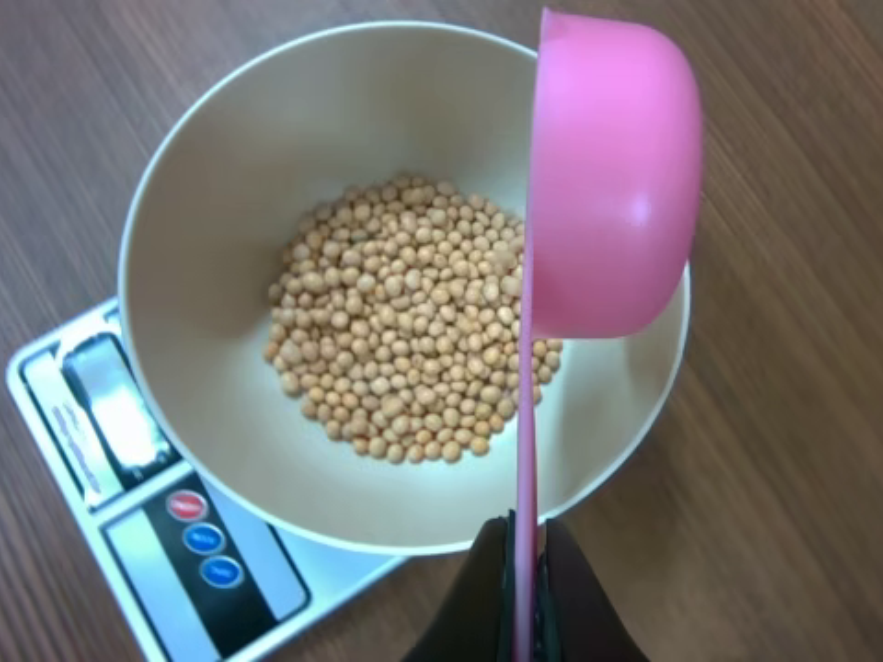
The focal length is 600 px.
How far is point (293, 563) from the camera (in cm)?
22.6
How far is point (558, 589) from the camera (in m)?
0.07
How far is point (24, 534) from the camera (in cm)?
23.2
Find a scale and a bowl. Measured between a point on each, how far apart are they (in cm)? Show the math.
Scale: at (225, 582), depth ~ 22.2 cm
Bowl: at (376, 100), depth ~ 21.6 cm
Gap across the image ~ 18.8 cm
Depth gap = 22.2 - 21.6 = 0.6 cm
Total distance = sqrt(gap across the image**2 + depth gap**2) = sqrt(18.8**2 + 0.6**2) = 18.8 cm
